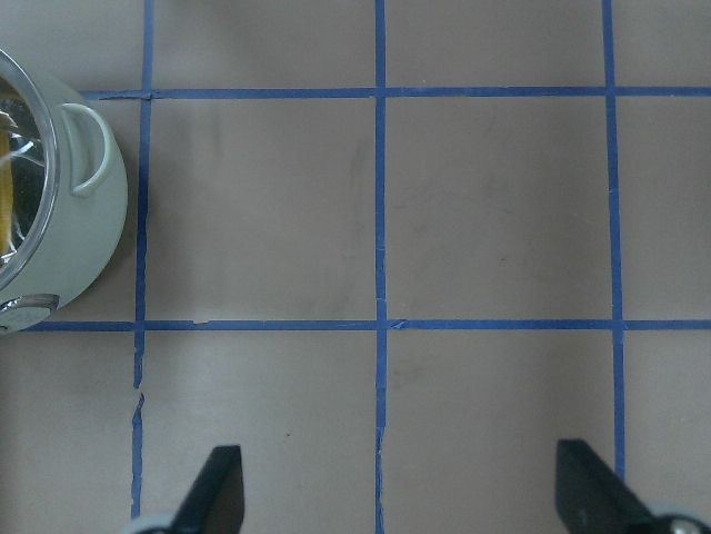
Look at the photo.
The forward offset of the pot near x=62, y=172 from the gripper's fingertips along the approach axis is 25 cm.
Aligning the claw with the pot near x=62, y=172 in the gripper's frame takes 24 cm to the left and 11 cm up.
